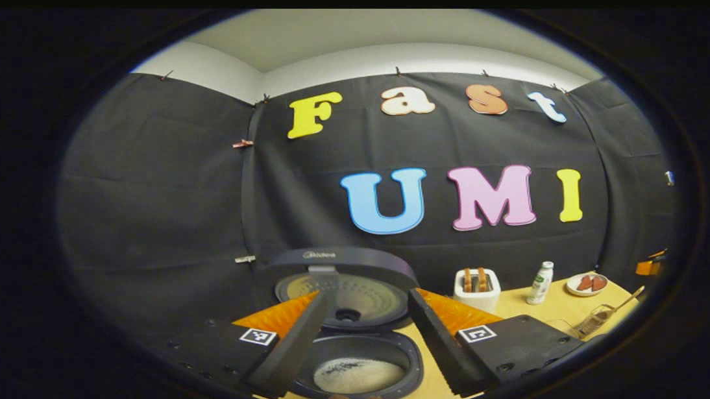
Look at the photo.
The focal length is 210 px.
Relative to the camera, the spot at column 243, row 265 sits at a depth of 86 centimeters.
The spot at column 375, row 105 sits 81 centimeters from the camera.
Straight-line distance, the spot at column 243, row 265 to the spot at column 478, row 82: 147 centimeters.
